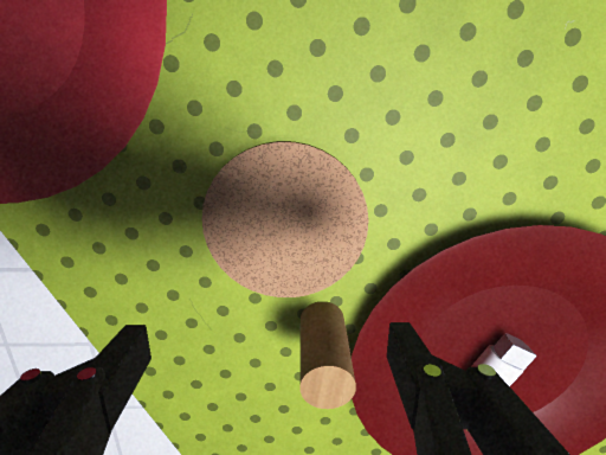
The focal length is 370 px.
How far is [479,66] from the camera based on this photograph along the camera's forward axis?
189 mm

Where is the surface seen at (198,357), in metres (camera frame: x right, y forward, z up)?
(-0.072, 0.256, -0.089)

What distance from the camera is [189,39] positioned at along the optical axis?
0.184 metres

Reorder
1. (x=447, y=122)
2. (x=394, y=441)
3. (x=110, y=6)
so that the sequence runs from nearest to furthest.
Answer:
1. (x=110, y=6)
2. (x=447, y=122)
3. (x=394, y=441)

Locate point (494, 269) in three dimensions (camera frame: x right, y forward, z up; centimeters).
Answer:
(11.3, 22.0, -2.5)

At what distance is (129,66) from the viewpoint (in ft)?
0.574

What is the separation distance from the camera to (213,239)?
219 millimetres

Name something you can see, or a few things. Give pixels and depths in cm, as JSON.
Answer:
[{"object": "cylinder", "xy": [326, 357], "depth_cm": 19.2}, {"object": "plate", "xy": [490, 302], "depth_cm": 23.6}, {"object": "plug", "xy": [507, 357], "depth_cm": 23.1}, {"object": "coaster", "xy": [285, 219], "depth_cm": 21.5}]

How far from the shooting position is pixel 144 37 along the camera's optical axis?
0.169 meters

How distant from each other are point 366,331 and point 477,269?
7.6 centimetres

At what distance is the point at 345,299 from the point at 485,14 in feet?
0.562

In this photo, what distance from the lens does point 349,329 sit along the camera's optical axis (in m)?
0.248

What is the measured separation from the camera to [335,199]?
21.0 centimetres

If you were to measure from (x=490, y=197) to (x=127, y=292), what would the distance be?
228 mm

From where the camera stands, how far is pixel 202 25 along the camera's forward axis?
0.182 metres

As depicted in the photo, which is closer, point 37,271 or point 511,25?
point 511,25

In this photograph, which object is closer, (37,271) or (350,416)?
(37,271)

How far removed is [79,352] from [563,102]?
332 millimetres
